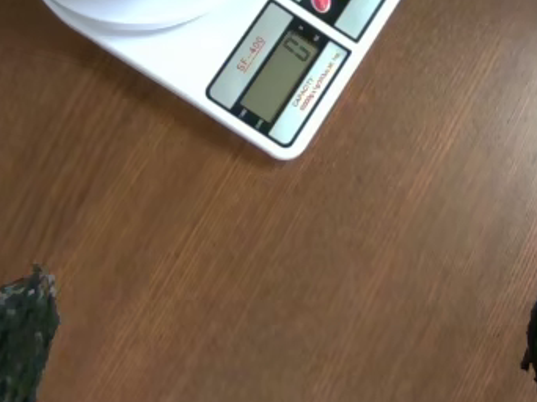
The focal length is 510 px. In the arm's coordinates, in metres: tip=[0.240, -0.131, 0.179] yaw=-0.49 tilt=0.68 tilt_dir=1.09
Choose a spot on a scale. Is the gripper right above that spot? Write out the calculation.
Scale: pixel (248, 29)
Going straight down, the gripper lands at: (303, 268)
Error right in the picture ≈ -0.031 m
Error up in the picture ≈ 0.131 m
Picture right, in the arm's axes = (cos(yaw), sin(yaw)) = (cos(-0.49), sin(-0.49)) = (0.882, -0.471)
Picture up, in the arm's axes = (-sin(yaw), cos(yaw)) = (0.471, 0.882)
Move = error right * picture right + error up * picture up = -0.031 * (0.882, -0.471) + 0.131 * (0.471, 0.882) = (0.034, 0.130) m
New position = tip + move = (0.240, -0.131) + (0.034, 0.130) = (0.274, -0.001) m
Length of the move = sqrt(0.034^2 + 0.130^2) = 0.134 m
Lined up (within 0.02 m)? 0.134 >= 0.02, so no
